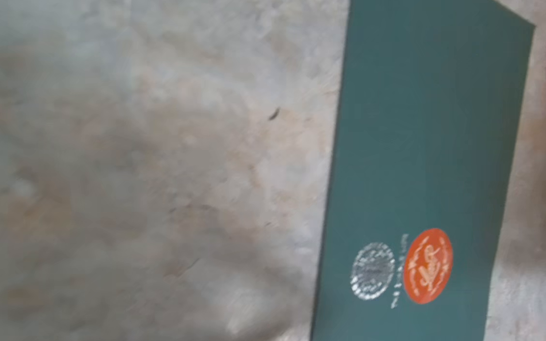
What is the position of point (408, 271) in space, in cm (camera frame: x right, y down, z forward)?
(5.5, 3.9, 12.7)

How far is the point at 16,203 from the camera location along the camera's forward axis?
2.88 inches

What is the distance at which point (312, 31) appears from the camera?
0.102 metres

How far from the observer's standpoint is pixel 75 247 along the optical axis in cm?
7.8

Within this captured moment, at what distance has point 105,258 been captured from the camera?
0.081 metres

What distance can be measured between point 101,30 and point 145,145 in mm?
25

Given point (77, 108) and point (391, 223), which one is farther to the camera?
point (391, 223)

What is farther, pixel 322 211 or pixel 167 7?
pixel 322 211

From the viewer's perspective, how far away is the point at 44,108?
0.075 m

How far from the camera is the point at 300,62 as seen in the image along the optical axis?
10.1 centimetres

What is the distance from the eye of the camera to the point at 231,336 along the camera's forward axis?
0.312 ft

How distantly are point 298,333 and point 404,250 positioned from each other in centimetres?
5.3

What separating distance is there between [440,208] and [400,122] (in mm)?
41

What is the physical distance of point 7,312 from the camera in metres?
0.073

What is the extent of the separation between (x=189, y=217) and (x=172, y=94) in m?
0.030

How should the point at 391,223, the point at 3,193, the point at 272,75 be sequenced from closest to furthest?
the point at 3,193
the point at 272,75
the point at 391,223

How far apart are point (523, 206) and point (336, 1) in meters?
0.141

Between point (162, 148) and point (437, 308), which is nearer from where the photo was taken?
point (162, 148)

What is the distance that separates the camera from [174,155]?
3.41 inches

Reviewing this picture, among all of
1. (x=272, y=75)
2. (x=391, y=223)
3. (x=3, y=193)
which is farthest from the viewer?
(x=391, y=223)

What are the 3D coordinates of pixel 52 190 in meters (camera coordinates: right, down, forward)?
(-0.049, 0.005, 0.076)

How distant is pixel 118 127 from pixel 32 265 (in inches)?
1.36

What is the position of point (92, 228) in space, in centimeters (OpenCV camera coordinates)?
(-4.3, 1.3, 7.9)
